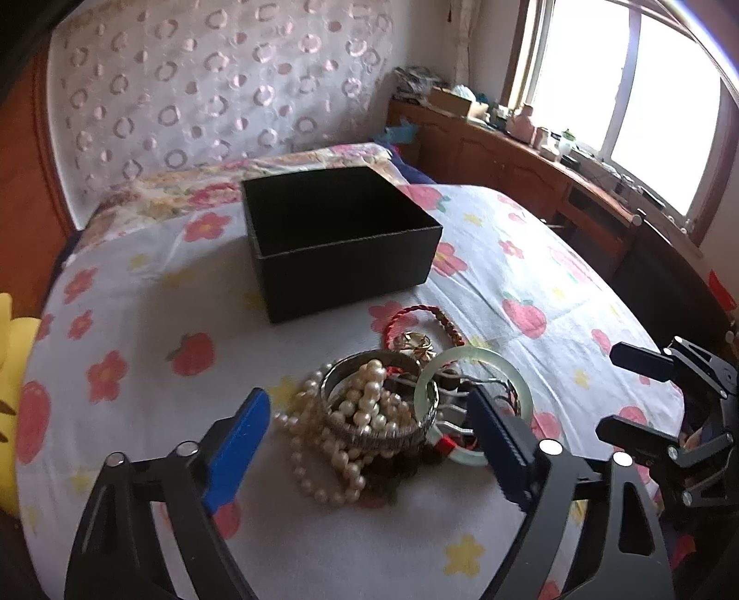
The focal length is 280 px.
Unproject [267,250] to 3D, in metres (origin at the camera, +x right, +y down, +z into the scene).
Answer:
(-0.092, -0.058, 0.242)

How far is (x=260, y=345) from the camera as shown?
0.174m

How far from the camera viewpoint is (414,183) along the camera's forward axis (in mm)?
1056

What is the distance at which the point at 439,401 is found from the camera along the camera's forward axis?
0.496 ft

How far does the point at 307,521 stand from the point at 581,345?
10.17 inches

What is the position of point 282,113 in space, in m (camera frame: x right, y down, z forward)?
(-0.578, -1.347, 1.497)

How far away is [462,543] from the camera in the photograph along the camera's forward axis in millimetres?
105

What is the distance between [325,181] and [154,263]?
184 mm

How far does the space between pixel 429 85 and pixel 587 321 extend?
2072mm

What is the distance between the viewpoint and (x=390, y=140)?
5.120 ft

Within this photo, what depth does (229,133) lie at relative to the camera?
4.644 ft

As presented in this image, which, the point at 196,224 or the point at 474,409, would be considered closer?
the point at 474,409

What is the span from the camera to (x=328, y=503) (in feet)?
0.383

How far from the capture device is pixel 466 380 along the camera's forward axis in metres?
0.170

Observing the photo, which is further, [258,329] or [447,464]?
[258,329]

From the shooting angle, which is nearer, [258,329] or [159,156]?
[258,329]

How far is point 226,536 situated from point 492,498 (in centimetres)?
14.2
